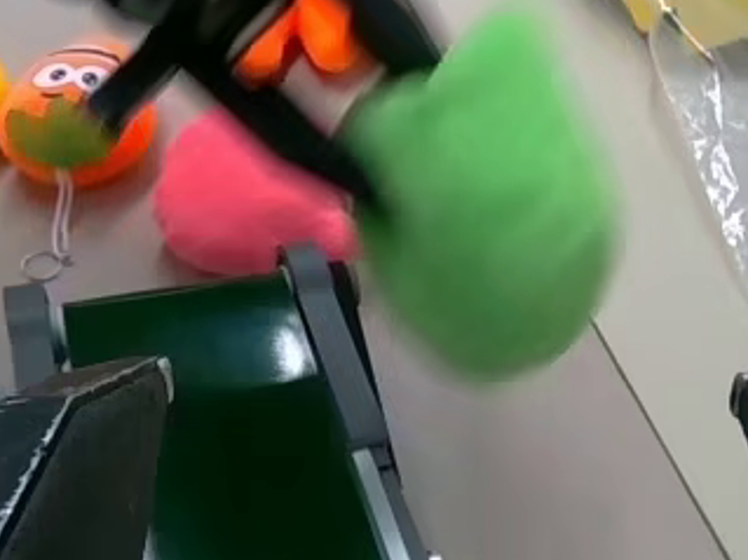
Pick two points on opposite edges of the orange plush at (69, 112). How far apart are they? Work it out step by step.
Real size ≈ 6.4 cm
Edges: (44, 56), (100, 182)
Apparent size = √((100 - 44)² + (182 - 56)²) = 138 px
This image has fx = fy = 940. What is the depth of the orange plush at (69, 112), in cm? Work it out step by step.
Distance = focal length × real size / apparent size = 940 × 6.4 / 138 = 43.6 cm
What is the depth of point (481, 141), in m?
0.238
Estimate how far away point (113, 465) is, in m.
0.081
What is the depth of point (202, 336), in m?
0.328
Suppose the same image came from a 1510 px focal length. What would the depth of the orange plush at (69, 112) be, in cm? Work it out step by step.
Distance = focal length × real size / apparent size = 1510 × 6.4 / 138 = 70.0 cm
